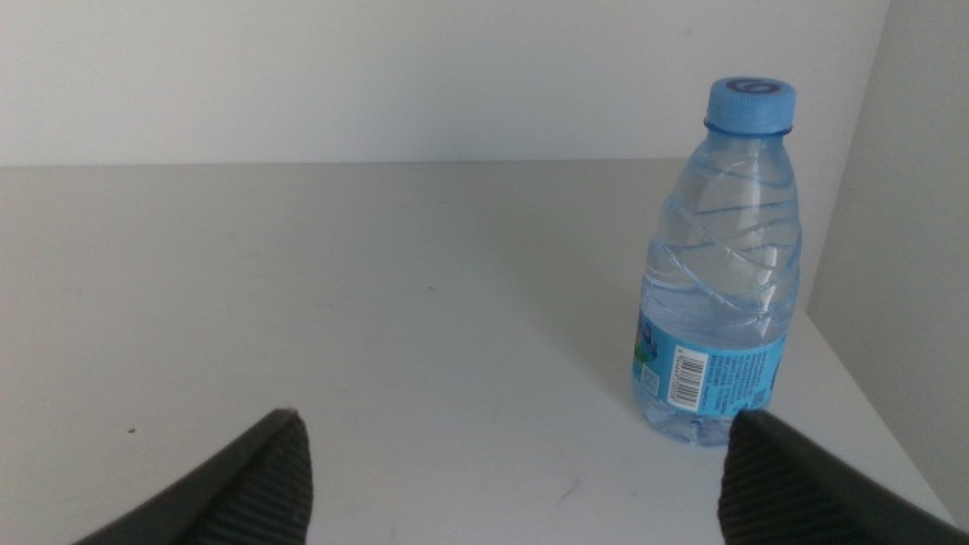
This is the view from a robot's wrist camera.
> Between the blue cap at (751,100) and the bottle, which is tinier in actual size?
the blue cap
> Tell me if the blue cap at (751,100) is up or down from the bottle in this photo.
up
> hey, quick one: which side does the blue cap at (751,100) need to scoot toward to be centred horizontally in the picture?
left
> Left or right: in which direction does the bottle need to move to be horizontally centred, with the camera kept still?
left
